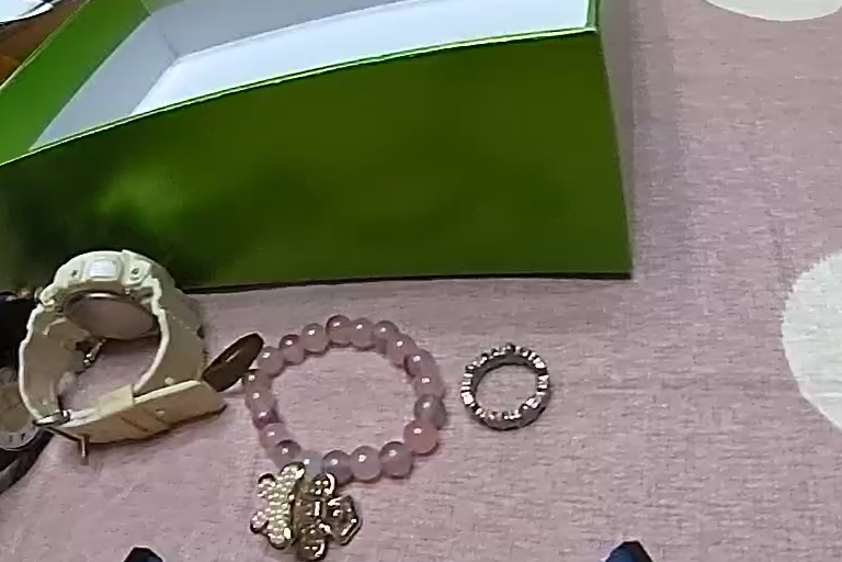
(1) Moving the cream plastic watch at (82, 310) toward the green box at (382, 76): up or down, as seen in the picture?
Solution: up
(2) which way should the cream plastic watch at (82, 310) move sideways to be horizontally centered in the image? one word please.
Solution: right
(3) Horizontally in the image, is the gold charm at (302, 513) on the left or the right of the cream plastic watch at (82, 310)?
Solution: right
(4) Does the gold charm at (302, 513) have a width above 1.5cm?
Solution: yep
(5) For a robot that picked up the green box at (382, 76), which way would it carry it to reach the cream plastic watch at (82, 310), left or right in the frame?
Solution: left
